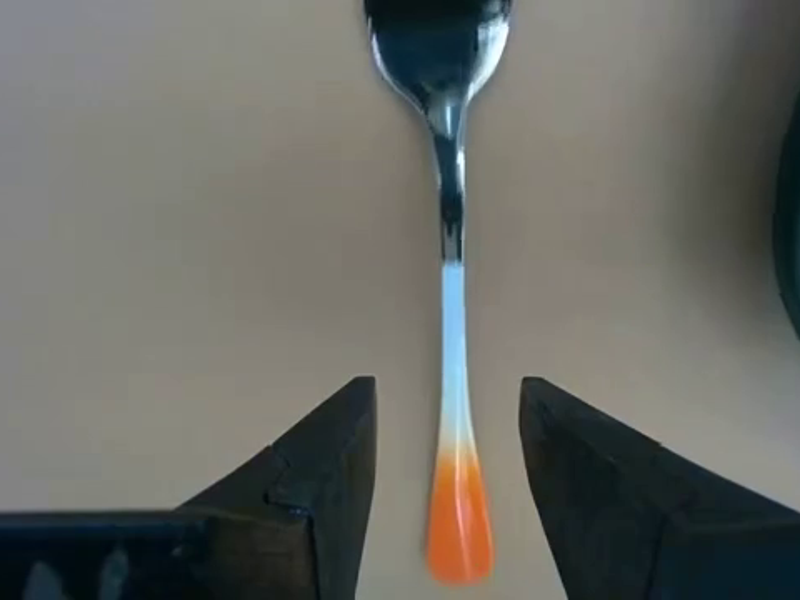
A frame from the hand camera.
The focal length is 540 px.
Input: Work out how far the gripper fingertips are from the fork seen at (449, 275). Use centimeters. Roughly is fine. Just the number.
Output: 4
